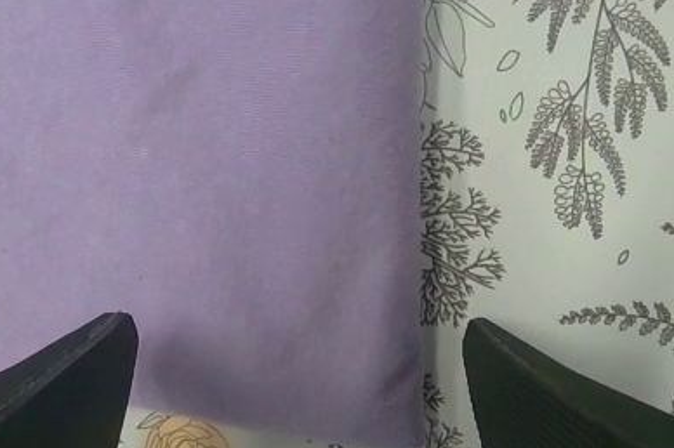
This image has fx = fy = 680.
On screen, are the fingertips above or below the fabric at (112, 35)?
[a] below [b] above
a
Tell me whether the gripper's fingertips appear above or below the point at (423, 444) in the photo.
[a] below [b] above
b
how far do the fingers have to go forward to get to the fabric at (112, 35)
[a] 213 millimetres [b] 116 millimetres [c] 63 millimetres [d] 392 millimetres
c
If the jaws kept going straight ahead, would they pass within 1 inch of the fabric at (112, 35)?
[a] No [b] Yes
a
